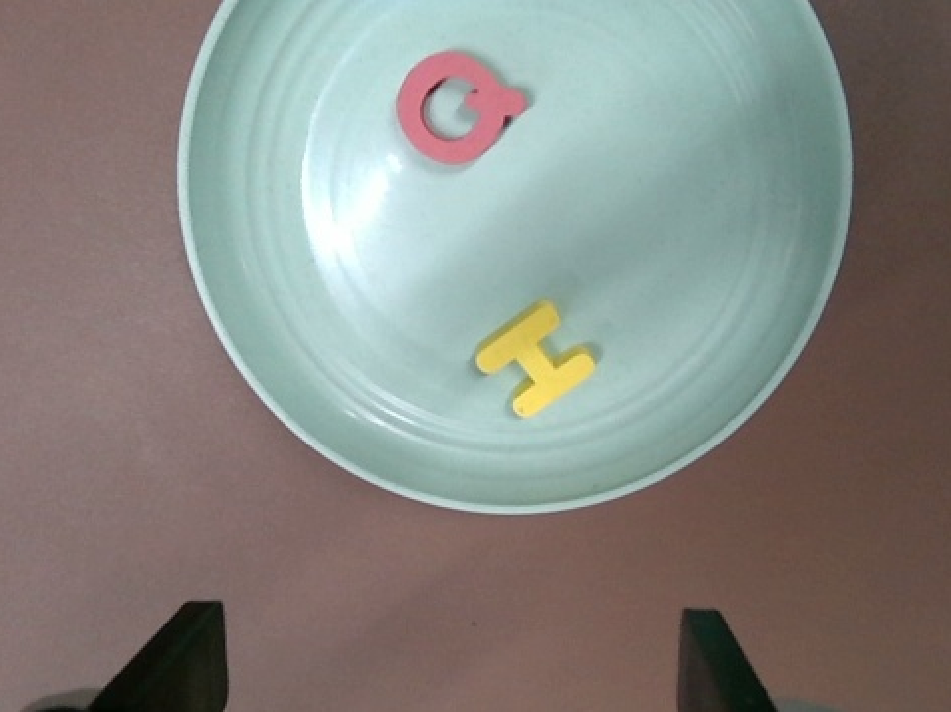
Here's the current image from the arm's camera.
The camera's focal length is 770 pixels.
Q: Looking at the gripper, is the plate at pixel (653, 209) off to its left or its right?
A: right
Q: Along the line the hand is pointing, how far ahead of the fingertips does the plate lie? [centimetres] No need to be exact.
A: 9 cm
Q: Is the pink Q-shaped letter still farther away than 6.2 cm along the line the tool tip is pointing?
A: yes
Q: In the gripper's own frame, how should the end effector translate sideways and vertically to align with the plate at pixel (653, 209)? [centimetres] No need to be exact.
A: right by 6 cm / up by 10 cm
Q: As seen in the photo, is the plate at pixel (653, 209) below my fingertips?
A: no
